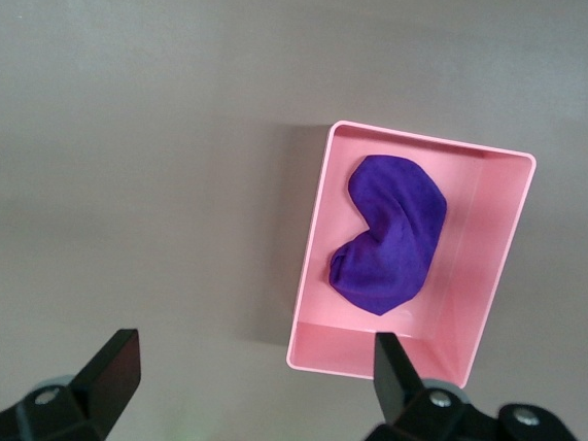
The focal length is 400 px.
**Question:** How much left-right adjustment before the fingers are lined up with the purple cloth at 380,268? Reply in plain English.
**Answer:** Roughly 0.142 meters to the right.

**Question:** After a 0.2 meters push forward along its pointing axis, is the end effector still shy of the purple cloth at 380,268?
**Answer:** yes

